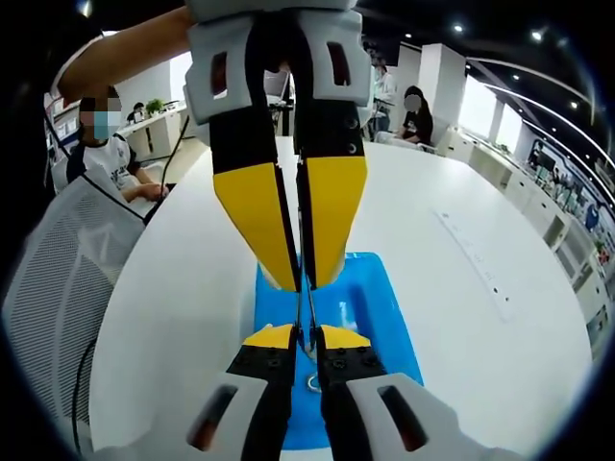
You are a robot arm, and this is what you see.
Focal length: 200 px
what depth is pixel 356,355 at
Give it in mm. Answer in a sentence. The distance between the lens and pixel 356,355 is 73mm.
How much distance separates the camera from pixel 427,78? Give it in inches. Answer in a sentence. Pixel 427,78 lies at roughly 103.0in from the camera.
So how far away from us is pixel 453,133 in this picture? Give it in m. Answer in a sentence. In this image, the depth of pixel 453,133 is roughly 2.386m.
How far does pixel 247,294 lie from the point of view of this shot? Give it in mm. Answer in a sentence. Pixel 247,294 has a depth from the camera of 214mm.
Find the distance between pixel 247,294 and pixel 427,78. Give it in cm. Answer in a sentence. Pixel 427,78 lies at a distance from pixel 247,294 of about 465.7cm.
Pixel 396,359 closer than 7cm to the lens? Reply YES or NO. NO
